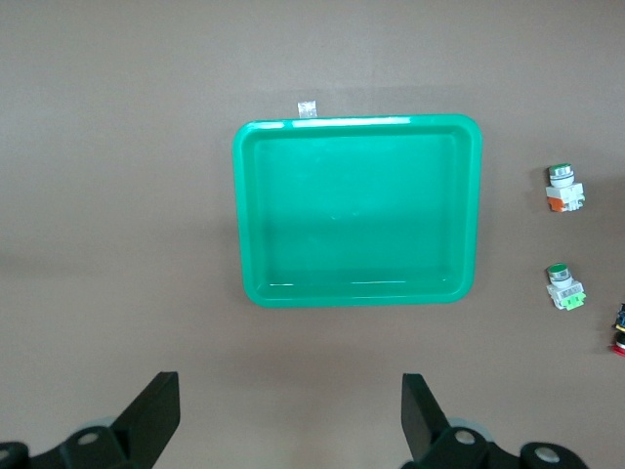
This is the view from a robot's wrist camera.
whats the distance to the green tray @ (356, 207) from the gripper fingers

Roughly 401 mm.

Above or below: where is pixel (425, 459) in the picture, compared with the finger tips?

Below.

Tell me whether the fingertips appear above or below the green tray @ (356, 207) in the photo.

Below.

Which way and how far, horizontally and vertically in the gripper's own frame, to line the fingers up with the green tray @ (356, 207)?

Right by 69 mm and up by 73 mm.

